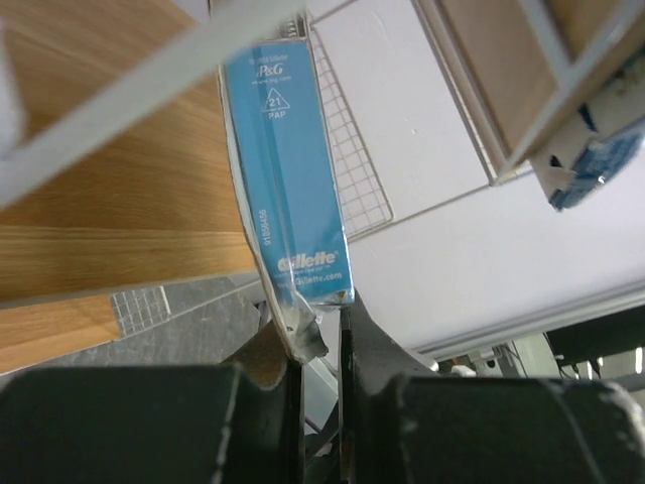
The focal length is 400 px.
z offset pixel (360, 34) from pixel (95, 40) = 11.8 inches
z offset pixel (570, 333) from pixel (504, 82) = 27.3 inches
z offset pixel (169, 231) from pixel (370, 326) = 2.8 inches
distance from pixel (360, 34) to pixel (570, 333) = 31.4 inches
